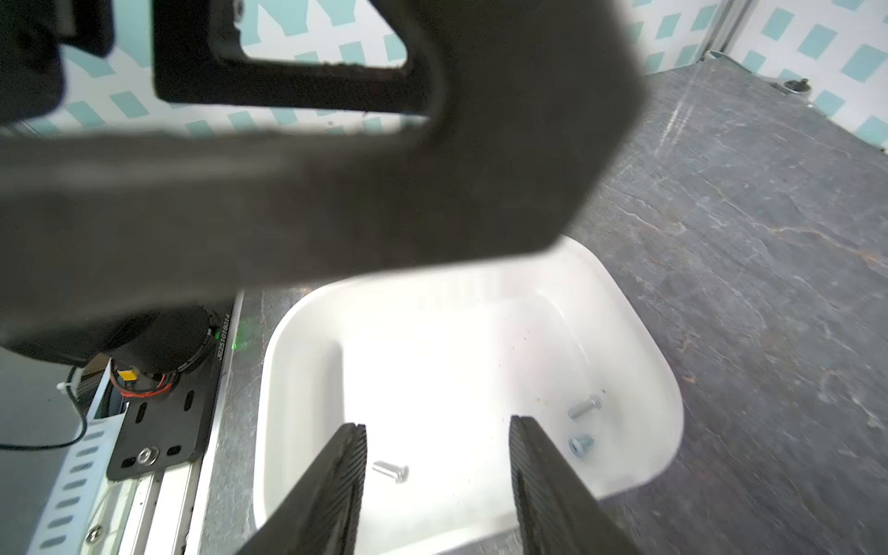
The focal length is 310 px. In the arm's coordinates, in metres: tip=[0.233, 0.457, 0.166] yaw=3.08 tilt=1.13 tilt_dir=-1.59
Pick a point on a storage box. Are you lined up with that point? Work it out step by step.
Storage box: pixel (268, 365)
Spot straight below the gripper: (457, 490)
Gap right in the picture ≈ -0.121 m
Gap up in the picture ≈ 0.060 m
Picture right, in the arm's axes = (cos(yaw), sin(yaw)) = (cos(3.08), sin(3.08)) = (-0.998, 0.062)
Picture up, in the arm's axes = (-sin(yaw), cos(yaw)) = (-0.062, -0.998)
Move = gap right × picture right + gap up × picture up = -0.121 × (-0.998, 0.062) + 0.060 × (-0.062, -0.998) = (0.117, -0.067) m
Goal = tip + move = (0.233, 0.457) + (0.117, -0.067) = (0.350, 0.390) m
Length of the move = √(0.117² + (-0.067)²) = 0.135 m
Lined up (within 0.02 m)? 0.135 ≥ 0.02, so no
